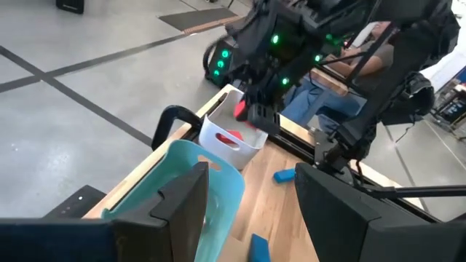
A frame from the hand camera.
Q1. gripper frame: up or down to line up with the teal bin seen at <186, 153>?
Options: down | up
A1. down

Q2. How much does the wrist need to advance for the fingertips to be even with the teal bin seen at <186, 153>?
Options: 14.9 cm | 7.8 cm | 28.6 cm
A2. 28.6 cm

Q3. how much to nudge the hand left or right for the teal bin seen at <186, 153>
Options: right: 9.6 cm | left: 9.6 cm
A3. left: 9.6 cm

